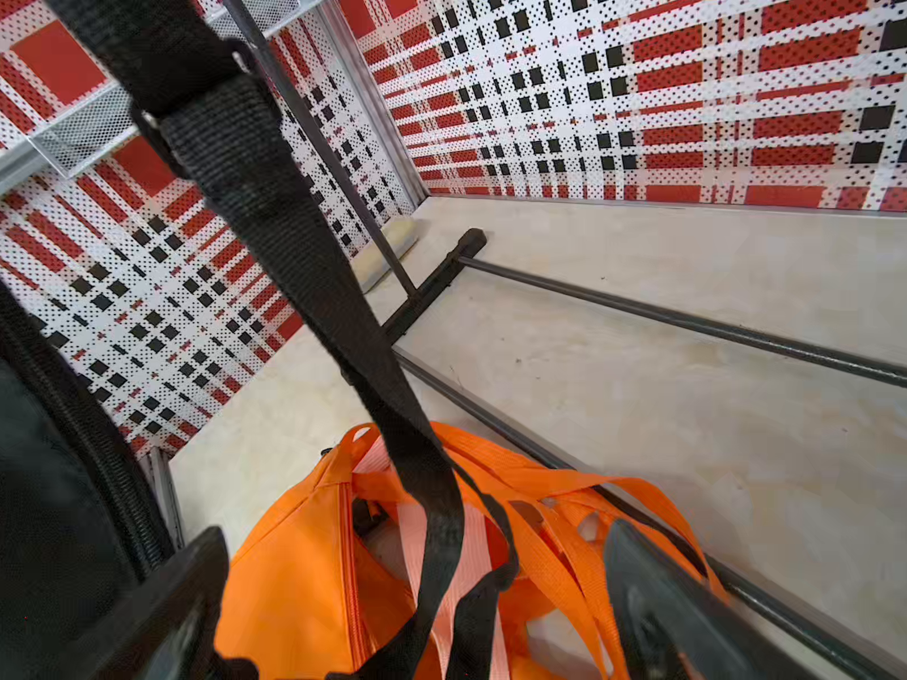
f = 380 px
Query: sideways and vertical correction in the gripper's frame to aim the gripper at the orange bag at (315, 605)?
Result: 0.069 meters to the left, 0.202 meters down
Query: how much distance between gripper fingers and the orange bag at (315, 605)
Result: Approximately 0.238 meters
